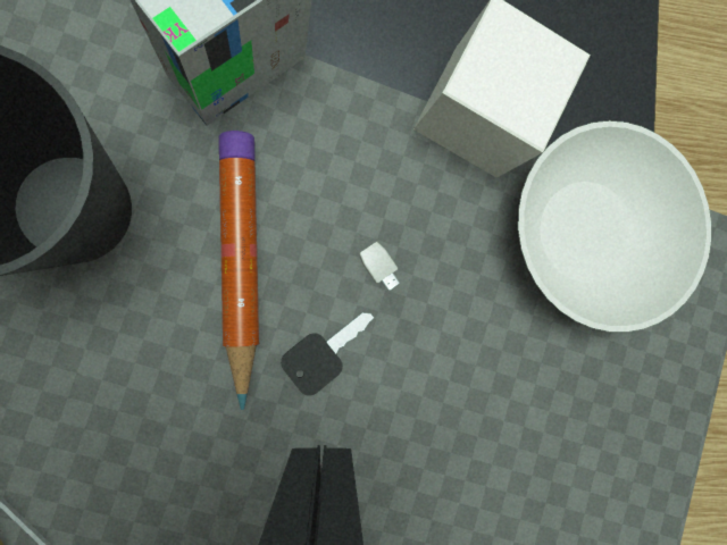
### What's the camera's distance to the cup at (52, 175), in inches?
10.4 in

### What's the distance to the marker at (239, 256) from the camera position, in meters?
0.263 m

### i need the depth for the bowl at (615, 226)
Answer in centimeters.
31.3 cm

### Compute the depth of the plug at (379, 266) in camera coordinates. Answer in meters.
0.287 m

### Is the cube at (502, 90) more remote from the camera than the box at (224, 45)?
yes

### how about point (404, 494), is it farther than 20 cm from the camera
yes

